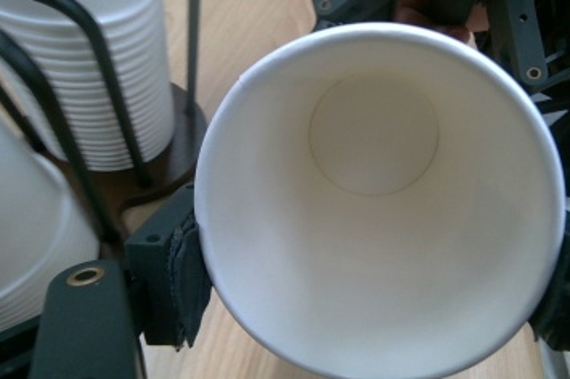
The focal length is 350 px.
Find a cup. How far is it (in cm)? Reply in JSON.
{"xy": [376, 200], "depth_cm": 12.5}
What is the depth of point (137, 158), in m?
0.184
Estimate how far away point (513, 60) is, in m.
0.135
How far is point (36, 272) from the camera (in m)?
0.131
